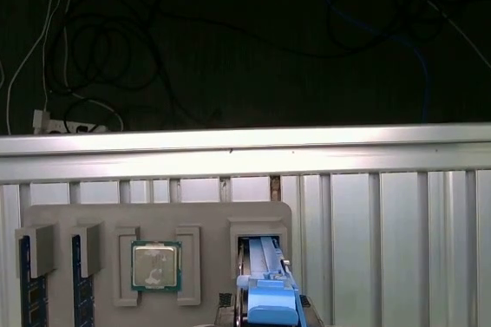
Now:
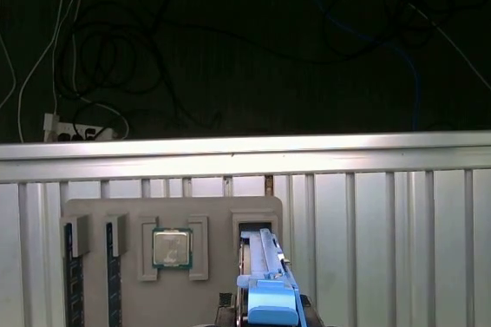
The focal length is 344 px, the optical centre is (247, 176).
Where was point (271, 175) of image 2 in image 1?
[278, 176]
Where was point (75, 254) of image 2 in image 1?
[33, 274]
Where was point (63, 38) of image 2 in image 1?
[54, 31]
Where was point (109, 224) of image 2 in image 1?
[77, 237]
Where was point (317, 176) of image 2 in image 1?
[333, 177]
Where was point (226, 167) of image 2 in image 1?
[224, 166]
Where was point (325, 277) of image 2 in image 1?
[344, 300]
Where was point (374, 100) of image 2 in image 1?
[381, 96]
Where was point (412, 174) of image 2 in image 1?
[449, 174]
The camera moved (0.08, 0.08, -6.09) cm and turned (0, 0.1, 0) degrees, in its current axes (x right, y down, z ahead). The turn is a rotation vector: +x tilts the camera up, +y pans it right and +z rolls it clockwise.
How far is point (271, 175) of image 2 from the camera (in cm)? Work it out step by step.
In image 1: (278, 176)
Lens distortion: small
Without the rotation = (278, 176) rotated by (0, -0.1, 0) degrees = (277, 176)
Disparity in x = 277 - 271 = 6 px, too small to triangulate
Depth by eye ≈ 33.8 cm
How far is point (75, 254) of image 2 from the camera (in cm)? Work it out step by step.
In image 1: (33, 274)
Lens distortion: small
Without the rotation = (33, 274) rotated by (0, -0.1, 0) degrees = (32, 274)
Disparity in x = 32 - 75 = -43 px
Pixels from centre = 32 - 247 = -215 px
Depth = (focal length · move right - pixels from centre · move ahead) / disparity = (344 · 0.08 - (-215) · (-6.09)) / (-43) = (27.52 - 1309.35) / (-43) = -1281.83 / (-43) = 29.8 cm
